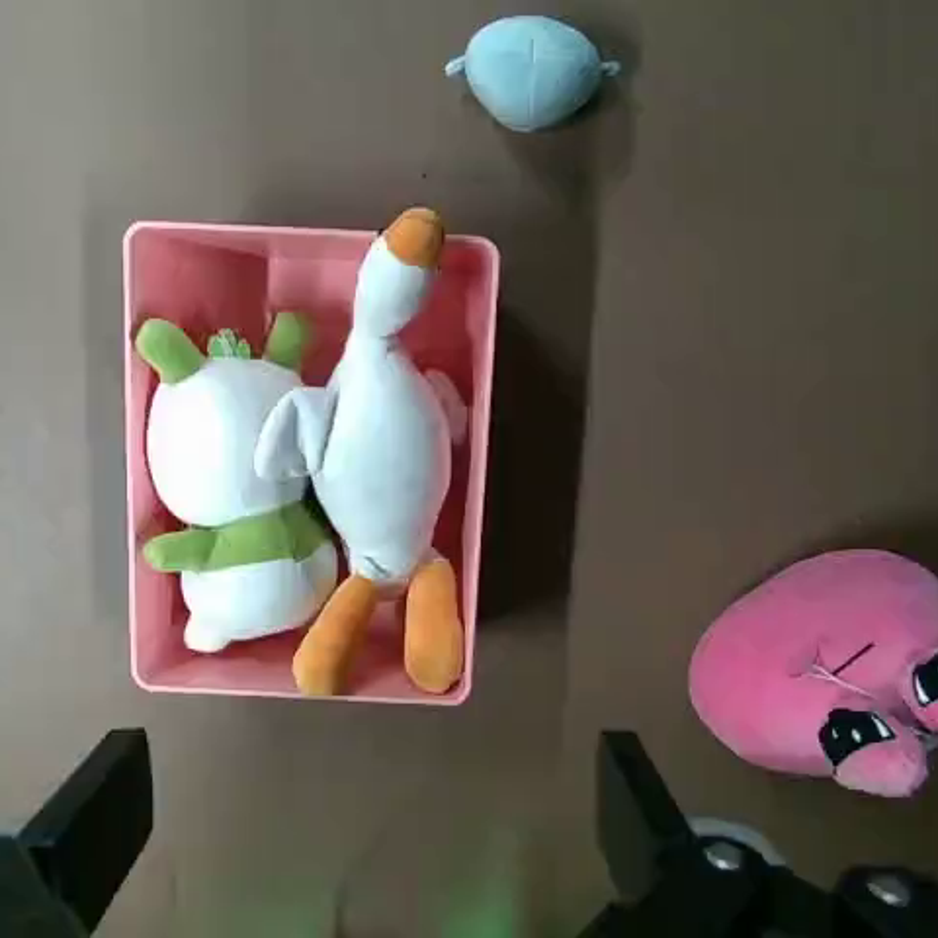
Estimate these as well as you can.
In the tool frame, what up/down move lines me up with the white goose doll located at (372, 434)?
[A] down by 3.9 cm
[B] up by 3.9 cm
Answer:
[B]
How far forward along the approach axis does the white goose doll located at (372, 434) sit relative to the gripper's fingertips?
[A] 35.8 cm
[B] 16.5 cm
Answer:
[A]
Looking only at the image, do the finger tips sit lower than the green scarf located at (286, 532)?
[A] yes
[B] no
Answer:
[A]
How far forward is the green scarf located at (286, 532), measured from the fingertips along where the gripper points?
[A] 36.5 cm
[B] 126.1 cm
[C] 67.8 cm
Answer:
[A]
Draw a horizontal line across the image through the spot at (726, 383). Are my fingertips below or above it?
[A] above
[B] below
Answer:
[B]
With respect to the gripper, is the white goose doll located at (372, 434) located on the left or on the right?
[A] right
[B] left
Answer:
[B]
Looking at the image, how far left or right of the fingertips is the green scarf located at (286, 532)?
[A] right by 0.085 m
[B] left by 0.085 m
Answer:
[B]
